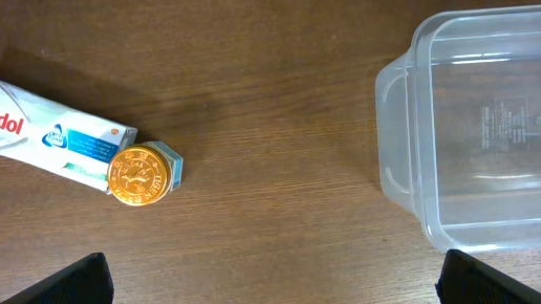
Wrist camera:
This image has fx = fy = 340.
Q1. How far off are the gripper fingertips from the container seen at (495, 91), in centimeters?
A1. Approx. 27.8 centimeters.

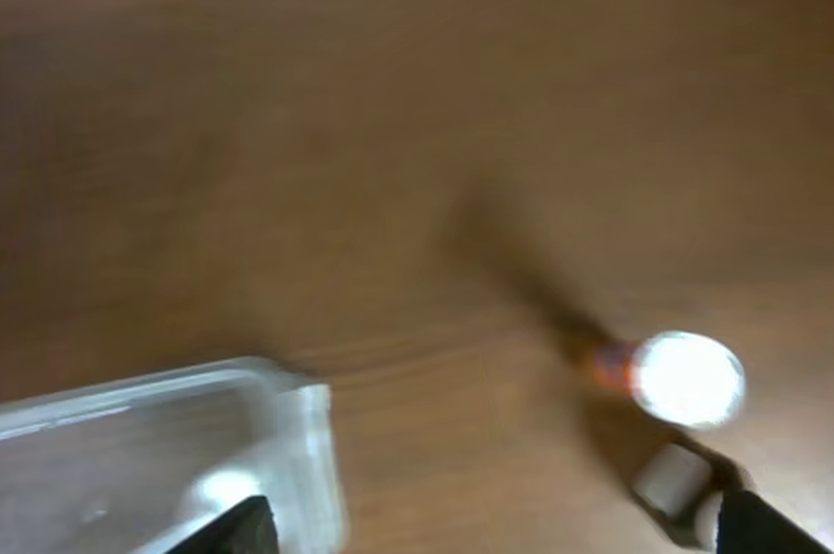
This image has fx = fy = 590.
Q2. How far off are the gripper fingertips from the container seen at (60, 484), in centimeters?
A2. Approx. 37.2 centimeters.

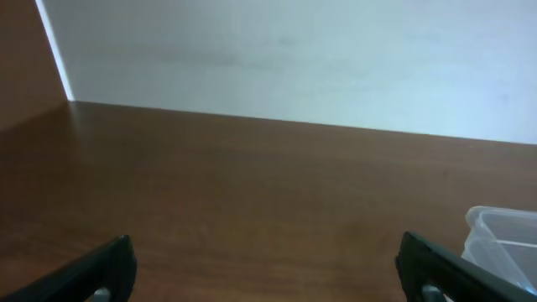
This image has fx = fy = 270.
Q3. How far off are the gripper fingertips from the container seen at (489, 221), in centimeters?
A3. Approx. 24.0 centimeters.

